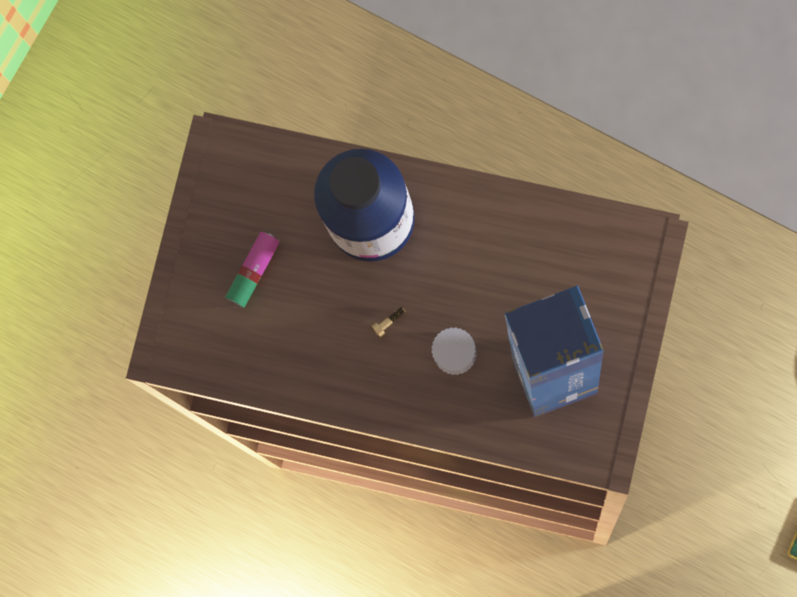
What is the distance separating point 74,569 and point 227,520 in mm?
159

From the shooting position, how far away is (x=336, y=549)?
6.850 ft

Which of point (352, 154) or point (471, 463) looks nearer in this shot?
point (352, 154)

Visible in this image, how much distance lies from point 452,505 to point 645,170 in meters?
0.38

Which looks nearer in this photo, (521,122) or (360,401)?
(360,401)

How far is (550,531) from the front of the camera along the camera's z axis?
2062 mm

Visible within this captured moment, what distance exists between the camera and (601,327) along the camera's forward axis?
4.560 feet

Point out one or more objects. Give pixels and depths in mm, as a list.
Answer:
- bottle [364,204]: 1299 mm
- bolt [386,322]: 1392 mm

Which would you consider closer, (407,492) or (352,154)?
(352,154)

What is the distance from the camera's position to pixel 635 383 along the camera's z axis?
138.2 cm

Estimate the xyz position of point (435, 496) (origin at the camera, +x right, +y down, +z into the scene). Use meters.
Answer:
(0.036, 0.192, 2.076)

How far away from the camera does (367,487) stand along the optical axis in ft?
6.83

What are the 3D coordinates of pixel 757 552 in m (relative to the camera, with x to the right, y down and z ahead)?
(0.345, 0.244, 2.057)

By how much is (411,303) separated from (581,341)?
24.3cm

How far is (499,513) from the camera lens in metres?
2.07

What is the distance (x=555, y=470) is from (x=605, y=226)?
16.3cm

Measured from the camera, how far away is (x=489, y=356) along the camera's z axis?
139.2cm

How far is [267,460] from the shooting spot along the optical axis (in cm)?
200.1
